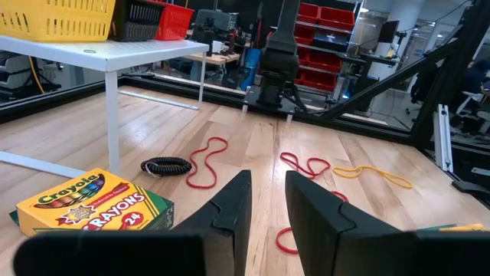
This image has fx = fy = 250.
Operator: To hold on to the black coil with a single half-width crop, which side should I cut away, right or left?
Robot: Right.
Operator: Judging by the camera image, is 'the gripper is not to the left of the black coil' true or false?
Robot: True.
